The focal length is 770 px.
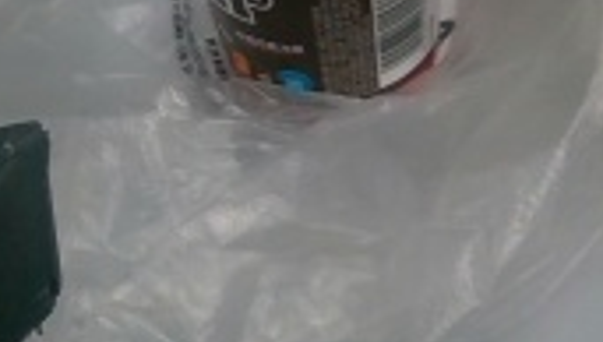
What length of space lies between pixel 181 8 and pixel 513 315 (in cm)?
14.1

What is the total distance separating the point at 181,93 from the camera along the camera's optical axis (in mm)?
194

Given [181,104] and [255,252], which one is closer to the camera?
[255,252]

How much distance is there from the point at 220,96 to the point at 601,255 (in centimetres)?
10.1

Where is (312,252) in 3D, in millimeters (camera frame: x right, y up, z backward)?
(2, -16, -152)

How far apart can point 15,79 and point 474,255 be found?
0.372 ft

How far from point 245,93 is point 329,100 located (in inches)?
0.89

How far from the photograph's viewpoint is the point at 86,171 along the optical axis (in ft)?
0.56

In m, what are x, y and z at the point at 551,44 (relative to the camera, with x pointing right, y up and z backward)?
(0.054, 0.027, -0.160)

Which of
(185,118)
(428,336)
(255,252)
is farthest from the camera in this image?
(185,118)

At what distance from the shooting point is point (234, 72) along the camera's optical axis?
0.21 m

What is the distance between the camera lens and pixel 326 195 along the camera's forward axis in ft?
0.53

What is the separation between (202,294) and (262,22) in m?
0.07

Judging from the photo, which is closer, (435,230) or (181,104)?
(435,230)

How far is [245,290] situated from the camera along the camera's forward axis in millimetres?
148

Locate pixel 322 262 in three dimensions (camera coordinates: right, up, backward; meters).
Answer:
(0.004, -0.017, -0.150)

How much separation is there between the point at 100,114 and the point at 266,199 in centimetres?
4.5

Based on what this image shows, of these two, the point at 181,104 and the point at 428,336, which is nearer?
the point at 428,336

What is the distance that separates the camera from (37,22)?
0.20 metres

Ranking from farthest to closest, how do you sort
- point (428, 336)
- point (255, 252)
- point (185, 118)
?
point (185, 118) > point (255, 252) > point (428, 336)

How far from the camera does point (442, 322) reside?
5.10 inches

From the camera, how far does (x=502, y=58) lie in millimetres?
177

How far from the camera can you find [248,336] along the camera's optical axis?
0.14 meters
